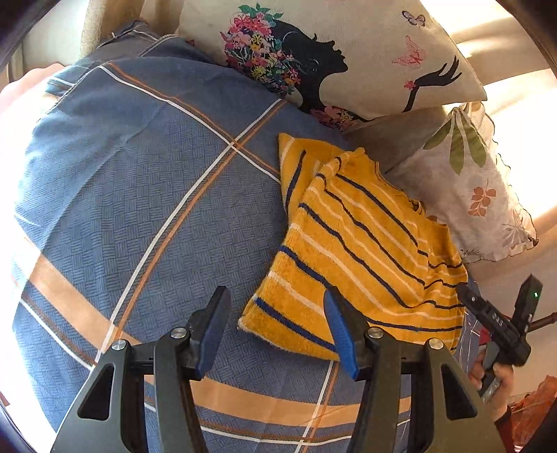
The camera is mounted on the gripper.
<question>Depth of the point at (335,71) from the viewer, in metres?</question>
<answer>0.191 m</answer>
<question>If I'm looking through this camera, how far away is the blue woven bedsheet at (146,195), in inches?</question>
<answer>6.0 in</answer>
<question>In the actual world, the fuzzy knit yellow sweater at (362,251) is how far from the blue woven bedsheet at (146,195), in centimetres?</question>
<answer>20.5 cm</answer>
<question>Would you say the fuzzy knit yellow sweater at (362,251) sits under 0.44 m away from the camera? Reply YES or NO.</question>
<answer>YES</answer>
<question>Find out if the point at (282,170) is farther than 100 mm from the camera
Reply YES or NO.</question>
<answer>YES</answer>
